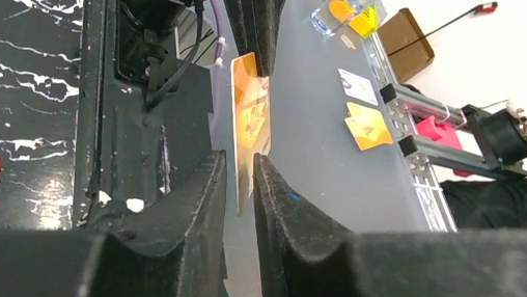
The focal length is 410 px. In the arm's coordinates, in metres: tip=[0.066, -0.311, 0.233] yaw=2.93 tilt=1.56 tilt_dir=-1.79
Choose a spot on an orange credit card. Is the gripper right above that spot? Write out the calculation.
Orange credit card: at (251, 113)
Spot straight below the gripper: (238, 160)
Error right in the picture ≈ 0.002 m
Error up in the picture ≈ 0.020 m
Picture right, in the arm's axes = (cos(yaw), sin(yaw)) = (cos(2.93), sin(2.93)) = (-0.978, 0.210)
Picture up, in the arm's axes = (-sin(yaw), cos(yaw)) = (-0.210, -0.978)
Move = error right × picture right + error up × picture up = 0.002 × (-0.978, 0.210) + 0.020 × (-0.210, -0.978) = (-0.006, -0.019) m
Goal = tip + move = (0.066, -0.311) + (-0.006, -0.019) = (0.060, -0.330) m
Distance to move = √((-0.006)² + (-0.019)²) = 0.01992 m
Lined up (within 0.02 m)? 0.01992 < 0.02, so yes
